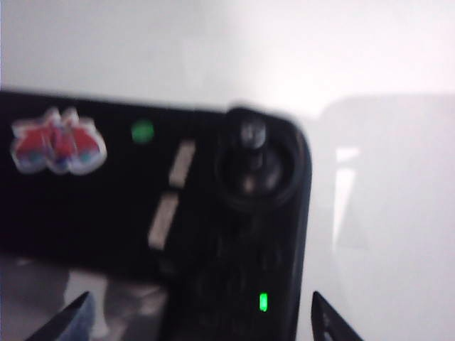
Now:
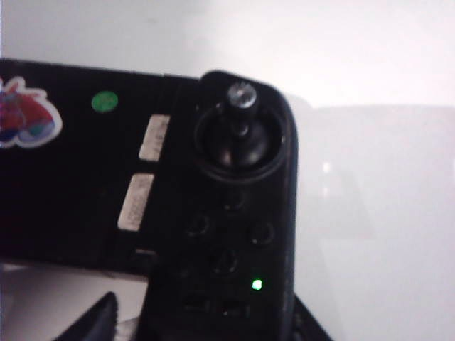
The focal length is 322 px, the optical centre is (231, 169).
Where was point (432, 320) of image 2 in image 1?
[428, 284]
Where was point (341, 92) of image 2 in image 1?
[323, 87]
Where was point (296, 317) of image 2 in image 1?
on the gripper
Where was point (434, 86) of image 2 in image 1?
[411, 67]
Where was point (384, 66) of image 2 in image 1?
[361, 56]
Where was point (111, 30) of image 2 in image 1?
[110, 62]
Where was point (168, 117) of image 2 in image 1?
moved
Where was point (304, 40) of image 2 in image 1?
[284, 44]
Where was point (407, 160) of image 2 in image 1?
[390, 141]
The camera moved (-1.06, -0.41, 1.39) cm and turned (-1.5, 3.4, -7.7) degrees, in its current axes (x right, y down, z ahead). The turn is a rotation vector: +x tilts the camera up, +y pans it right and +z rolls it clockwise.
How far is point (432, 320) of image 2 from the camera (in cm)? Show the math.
Match in image 1: (428, 284)
Lens distortion: small
With the camera's turn undone = (428, 284) rotated by (1.5, -3.4, 7.7) degrees = (385, 294)
Parallax in x = 385 - 432 = -47 px
Pixels from centre = 385 - 231 = 154 px
Depth = (focal length · move right - pixels from centre · move ahead) / parallax = (322 · (-1.06) - 154 · 1.39) / (-47) = (-341.32 - 214.06) / (-47) = -555.38 / (-47) = 11.8 cm
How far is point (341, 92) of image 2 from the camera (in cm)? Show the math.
Match in image 1: (323, 87)
Lens distortion: small
With the camera's turn undone = (323, 87) rotated by (1.5, -3.4, 7.7) degrees = (314, 91)
Parallax in x = 314 - 341 = -27 px
Pixels from centre = 314 - 231 = 83 px
Depth = (focal length · move right - pixels from centre · move ahead) / parallax = (322 · (-1.06) - 83 · 1.39) / (-27) = (-341.32 - 115.37) / (-27) = -456.69 / (-27) = 16.9 cm
